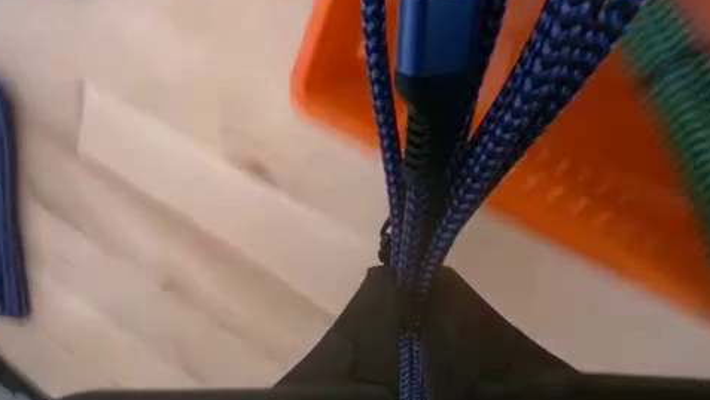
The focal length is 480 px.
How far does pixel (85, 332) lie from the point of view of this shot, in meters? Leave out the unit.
0.319
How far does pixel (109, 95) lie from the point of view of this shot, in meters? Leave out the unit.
0.261
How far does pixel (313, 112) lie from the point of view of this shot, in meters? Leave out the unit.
0.131
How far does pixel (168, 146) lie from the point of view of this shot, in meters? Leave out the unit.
0.252
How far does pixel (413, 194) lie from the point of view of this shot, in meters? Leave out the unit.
0.086
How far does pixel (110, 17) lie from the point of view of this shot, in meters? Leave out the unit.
0.248
